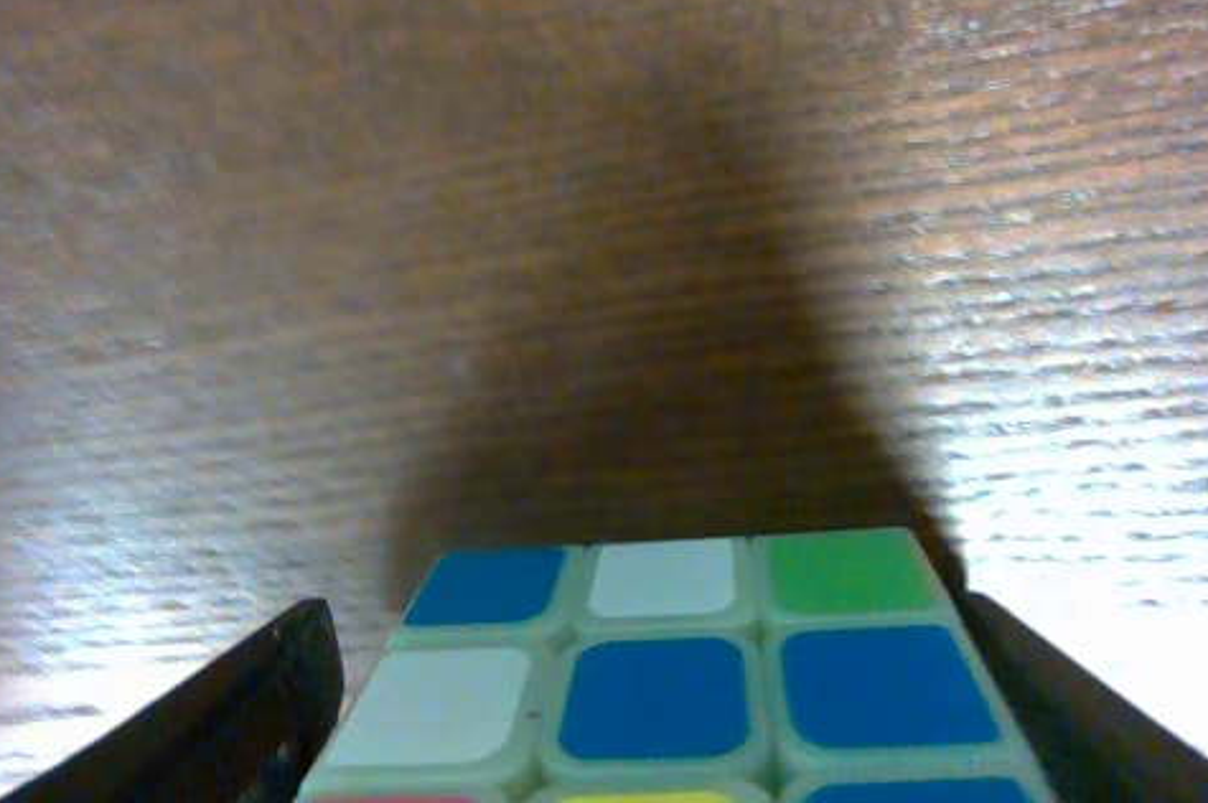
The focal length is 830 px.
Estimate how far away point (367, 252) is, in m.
0.092
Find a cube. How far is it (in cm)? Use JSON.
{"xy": [659, 705], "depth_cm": 7.1}
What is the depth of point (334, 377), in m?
0.096
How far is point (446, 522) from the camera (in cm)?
10.0
